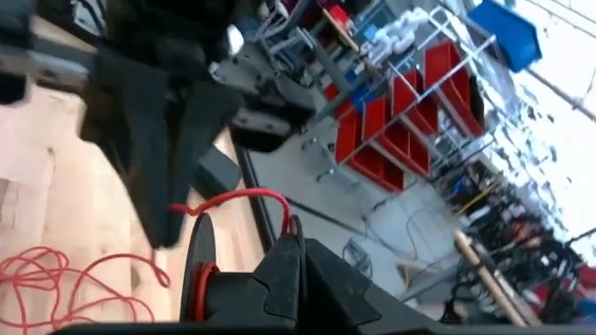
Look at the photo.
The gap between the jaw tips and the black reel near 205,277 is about 3 cm.
